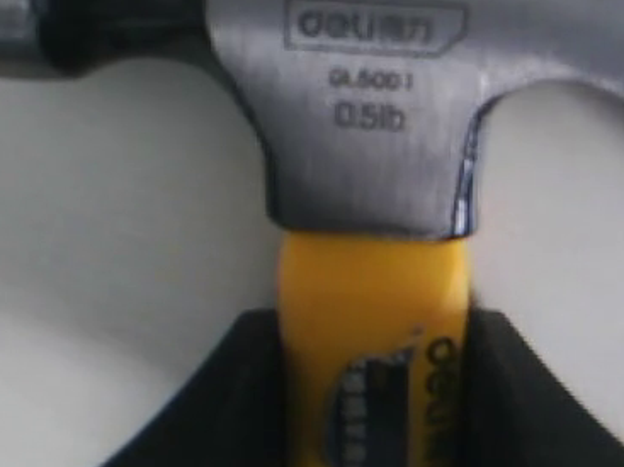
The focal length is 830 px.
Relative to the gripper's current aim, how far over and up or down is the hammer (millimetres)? Left 2 millimeters and up 53 millimeters
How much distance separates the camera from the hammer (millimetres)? Around 86 millimeters
